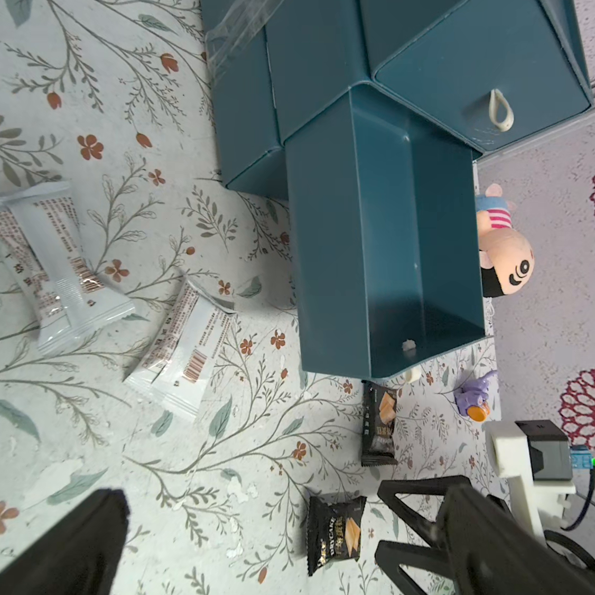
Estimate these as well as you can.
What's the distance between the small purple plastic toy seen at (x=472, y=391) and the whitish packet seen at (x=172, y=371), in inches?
18.3 in or so.
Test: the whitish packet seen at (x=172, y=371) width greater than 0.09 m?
no
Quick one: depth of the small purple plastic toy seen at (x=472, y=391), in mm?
Close to 533 mm.
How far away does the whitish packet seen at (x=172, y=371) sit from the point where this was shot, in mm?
It's about 235 mm away.
